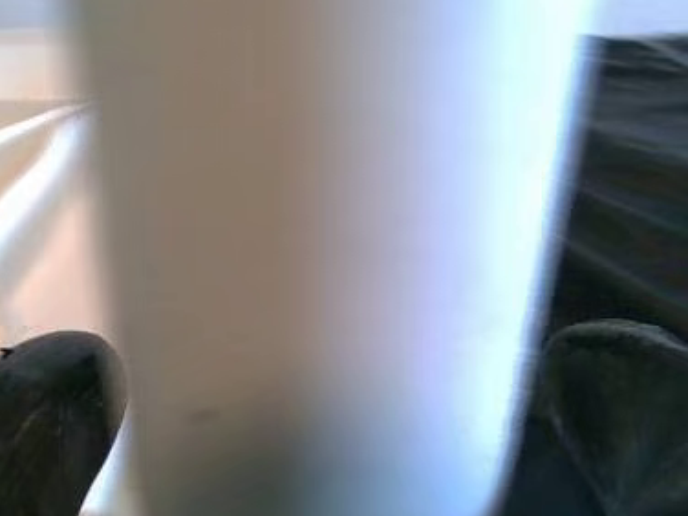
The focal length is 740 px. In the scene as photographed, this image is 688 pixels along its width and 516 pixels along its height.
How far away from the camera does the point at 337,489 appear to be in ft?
0.201

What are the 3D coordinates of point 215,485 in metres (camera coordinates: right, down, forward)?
(-0.011, 0.019, 0.061)

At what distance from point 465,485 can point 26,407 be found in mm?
43

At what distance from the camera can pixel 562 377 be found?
0.312 feet

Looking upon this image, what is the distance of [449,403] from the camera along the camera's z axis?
2.36 inches

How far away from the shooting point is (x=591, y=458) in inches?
3.48

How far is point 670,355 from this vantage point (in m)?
0.082

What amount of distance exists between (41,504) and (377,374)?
37mm

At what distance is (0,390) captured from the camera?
0.071m

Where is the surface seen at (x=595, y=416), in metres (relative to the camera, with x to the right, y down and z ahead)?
(0.030, 0.019, 0.089)

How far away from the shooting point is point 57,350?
83mm

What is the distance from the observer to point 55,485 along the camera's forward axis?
0.071 m

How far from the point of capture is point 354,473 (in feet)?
0.199

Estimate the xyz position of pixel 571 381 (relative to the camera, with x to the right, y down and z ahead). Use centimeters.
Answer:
(2.8, 1.5, 9.3)
